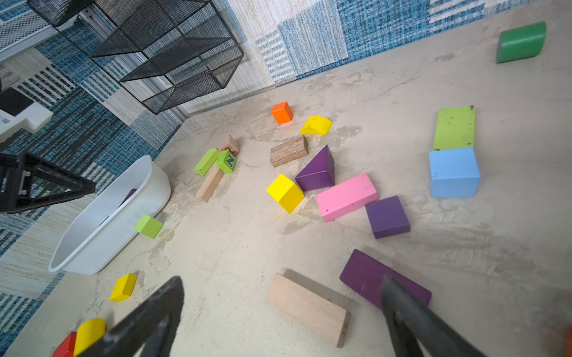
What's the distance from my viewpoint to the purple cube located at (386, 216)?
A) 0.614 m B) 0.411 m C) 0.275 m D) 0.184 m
D

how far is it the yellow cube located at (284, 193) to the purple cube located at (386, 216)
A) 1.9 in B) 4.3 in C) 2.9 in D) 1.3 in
B

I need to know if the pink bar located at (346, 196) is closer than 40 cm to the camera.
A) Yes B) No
A

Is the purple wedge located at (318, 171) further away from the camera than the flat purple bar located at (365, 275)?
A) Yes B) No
A

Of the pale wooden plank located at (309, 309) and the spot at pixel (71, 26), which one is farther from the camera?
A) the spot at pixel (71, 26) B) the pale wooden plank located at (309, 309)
A

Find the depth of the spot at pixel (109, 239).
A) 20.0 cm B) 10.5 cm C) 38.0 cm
C

